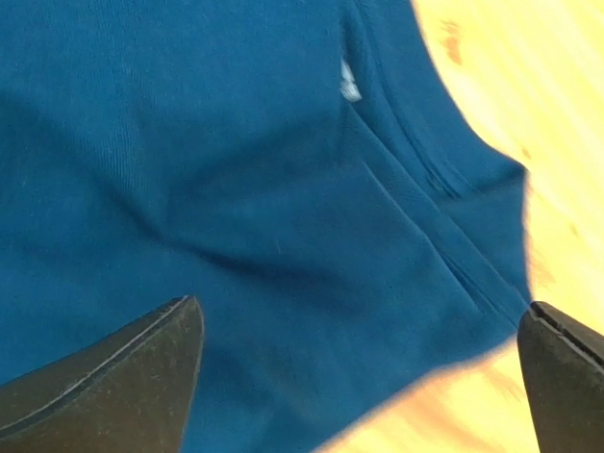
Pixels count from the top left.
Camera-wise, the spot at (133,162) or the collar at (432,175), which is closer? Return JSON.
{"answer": "spot at (133,162)"}

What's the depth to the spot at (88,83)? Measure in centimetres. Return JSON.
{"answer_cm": 18}

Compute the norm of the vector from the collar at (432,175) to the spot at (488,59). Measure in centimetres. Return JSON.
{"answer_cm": 5}

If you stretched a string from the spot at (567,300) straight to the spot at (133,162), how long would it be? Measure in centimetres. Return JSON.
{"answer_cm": 20}

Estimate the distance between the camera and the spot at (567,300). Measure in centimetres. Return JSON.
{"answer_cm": 27}

